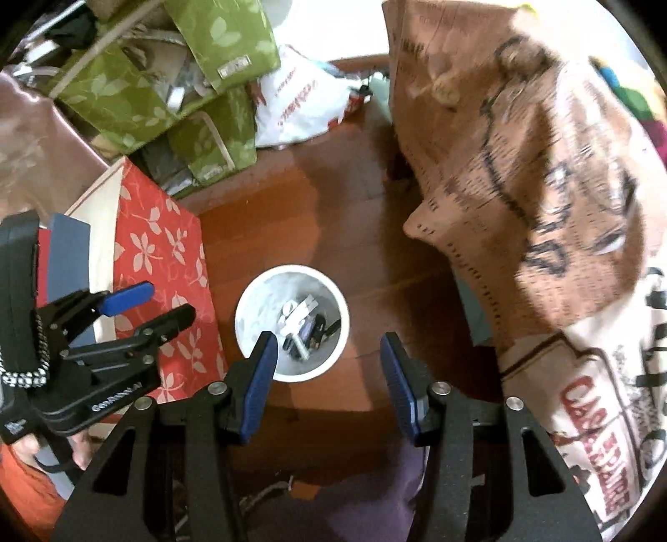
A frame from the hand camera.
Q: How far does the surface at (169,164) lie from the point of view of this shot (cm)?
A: 59.5
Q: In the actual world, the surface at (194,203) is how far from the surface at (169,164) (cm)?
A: 15.5
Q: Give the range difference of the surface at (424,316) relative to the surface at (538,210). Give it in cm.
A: 39.5
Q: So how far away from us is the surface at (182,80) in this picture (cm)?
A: 32.5
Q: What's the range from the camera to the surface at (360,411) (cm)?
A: 50.8
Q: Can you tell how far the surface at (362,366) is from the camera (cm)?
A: 53.2
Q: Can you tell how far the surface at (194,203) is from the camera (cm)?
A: 69.9
